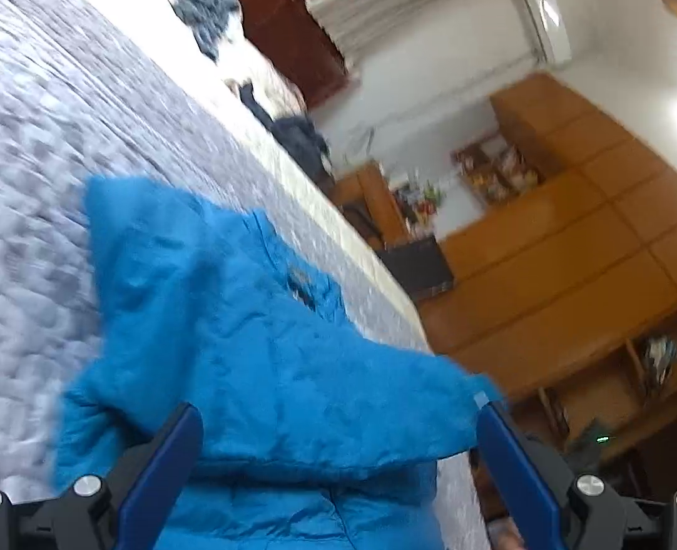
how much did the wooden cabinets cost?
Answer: can't tell from a photo.
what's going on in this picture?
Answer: a gripper is over a blue garment lying on a bed with a grey patterned cover, in a tilted view of a bedroom with wooden cabinets.
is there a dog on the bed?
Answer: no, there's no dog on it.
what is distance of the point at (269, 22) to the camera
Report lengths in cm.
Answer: Roughly 231 cm.
